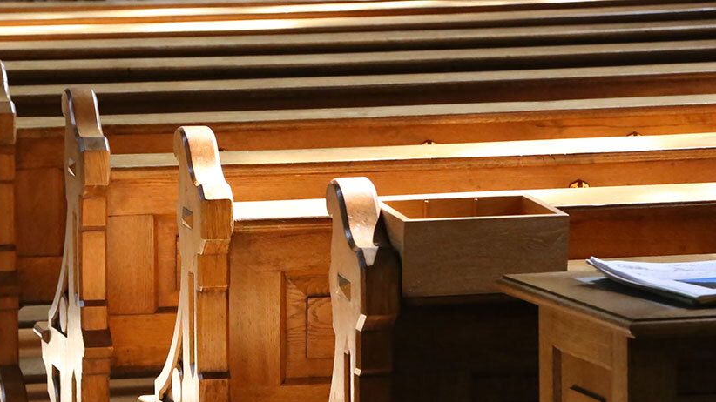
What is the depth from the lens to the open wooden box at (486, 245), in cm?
459.0
